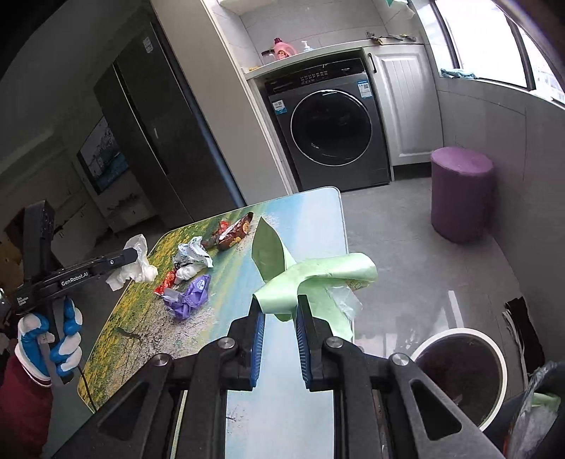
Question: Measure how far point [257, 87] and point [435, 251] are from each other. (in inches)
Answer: 51.1

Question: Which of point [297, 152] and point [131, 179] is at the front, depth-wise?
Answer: point [297, 152]

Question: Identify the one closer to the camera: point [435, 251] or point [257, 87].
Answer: point [435, 251]

